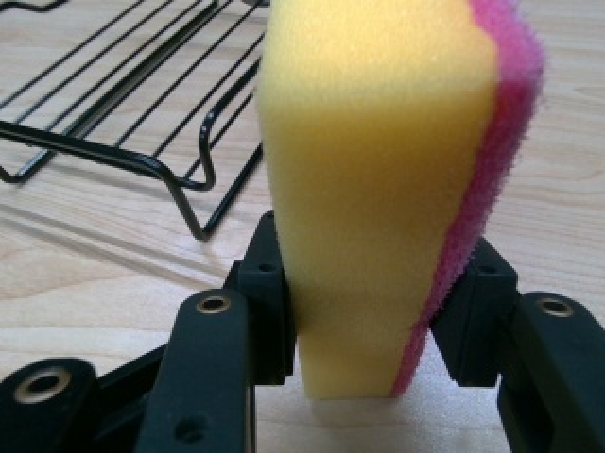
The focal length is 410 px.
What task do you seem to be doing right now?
Gripping and moving a sponge

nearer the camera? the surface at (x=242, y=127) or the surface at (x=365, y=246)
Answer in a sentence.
Of the surface at (x=242, y=127) and the surface at (x=365, y=246), the camera is closer to the surface at (x=365, y=246).

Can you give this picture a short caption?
Gripper holding a sponge near a wire rack

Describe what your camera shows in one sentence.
A black gripper holds a yellow sponge with a pink scouring side upright over a light wood-grain surface, with a black wire rack behind it on the left.

